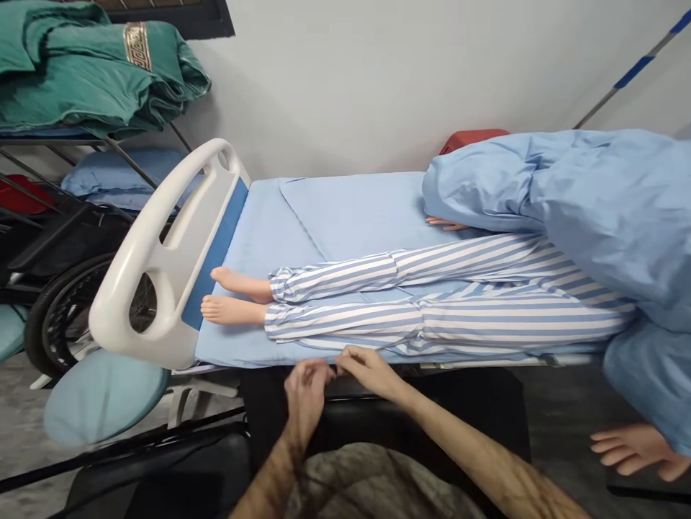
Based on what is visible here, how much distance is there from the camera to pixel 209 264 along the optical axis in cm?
57.7

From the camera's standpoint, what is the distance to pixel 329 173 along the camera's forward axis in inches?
55.26

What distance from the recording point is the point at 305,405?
12.52 inches

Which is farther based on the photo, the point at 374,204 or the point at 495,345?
the point at 374,204

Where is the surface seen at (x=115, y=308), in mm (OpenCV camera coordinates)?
(-359, 100, 314)

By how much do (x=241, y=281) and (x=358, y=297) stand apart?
0.963 feet

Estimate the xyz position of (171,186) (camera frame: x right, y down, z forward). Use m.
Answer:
(-0.386, -0.212, 0.459)

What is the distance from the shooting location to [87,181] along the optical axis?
996mm

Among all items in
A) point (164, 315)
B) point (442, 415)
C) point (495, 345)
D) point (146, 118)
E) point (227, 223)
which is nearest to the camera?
point (442, 415)

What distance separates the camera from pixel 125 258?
348 millimetres

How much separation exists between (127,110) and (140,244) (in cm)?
66.1

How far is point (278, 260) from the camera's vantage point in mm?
670

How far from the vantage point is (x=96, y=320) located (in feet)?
0.989

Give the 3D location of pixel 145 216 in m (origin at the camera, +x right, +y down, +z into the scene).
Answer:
(-0.385, -0.108, 0.394)

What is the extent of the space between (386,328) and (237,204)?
72.5 cm

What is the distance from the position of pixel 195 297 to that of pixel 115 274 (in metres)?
0.202

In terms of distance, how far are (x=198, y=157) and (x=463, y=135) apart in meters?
1.124

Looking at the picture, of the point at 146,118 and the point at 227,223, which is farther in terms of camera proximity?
the point at 146,118

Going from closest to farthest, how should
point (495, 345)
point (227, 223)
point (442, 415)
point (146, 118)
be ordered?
point (442, 415) → point (495, 345) → point (227, 223) → point (146, 118)

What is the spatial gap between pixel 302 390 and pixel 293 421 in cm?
5.0

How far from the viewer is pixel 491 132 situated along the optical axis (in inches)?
45.11

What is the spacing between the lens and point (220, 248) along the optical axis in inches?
25.05

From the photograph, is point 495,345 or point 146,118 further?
point 146,118
